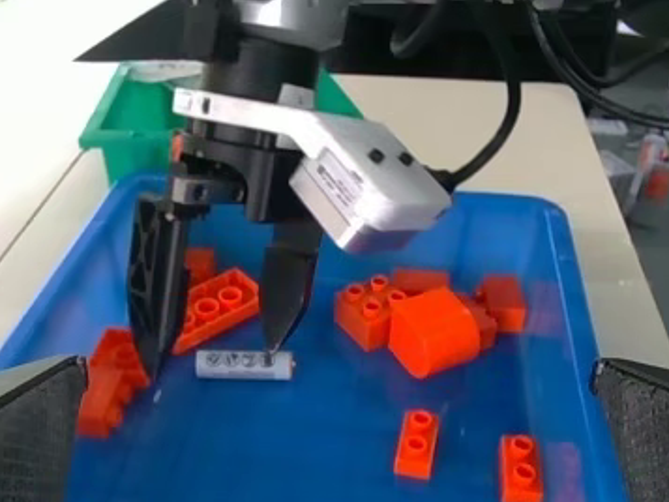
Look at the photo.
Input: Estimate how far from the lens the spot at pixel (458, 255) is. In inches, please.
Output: 15.9 inches.
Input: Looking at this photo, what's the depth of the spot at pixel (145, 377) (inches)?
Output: 13.0 inches.
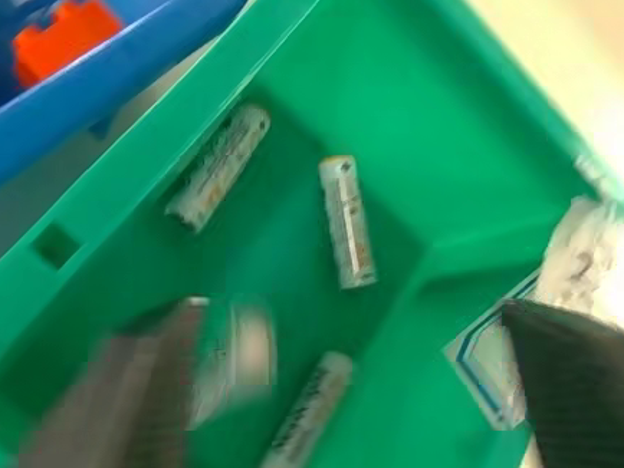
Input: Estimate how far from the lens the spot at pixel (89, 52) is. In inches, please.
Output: 4.6 inches.
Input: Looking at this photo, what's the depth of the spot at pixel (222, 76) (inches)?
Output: 4.7 inches.
